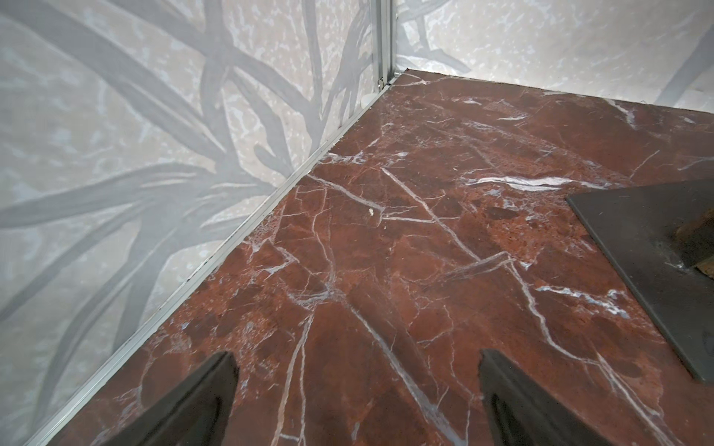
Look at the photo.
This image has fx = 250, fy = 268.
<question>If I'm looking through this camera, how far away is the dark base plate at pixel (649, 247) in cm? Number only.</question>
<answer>19.5</answer>
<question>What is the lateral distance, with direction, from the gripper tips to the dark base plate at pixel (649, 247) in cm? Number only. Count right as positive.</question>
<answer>23.0</answer>
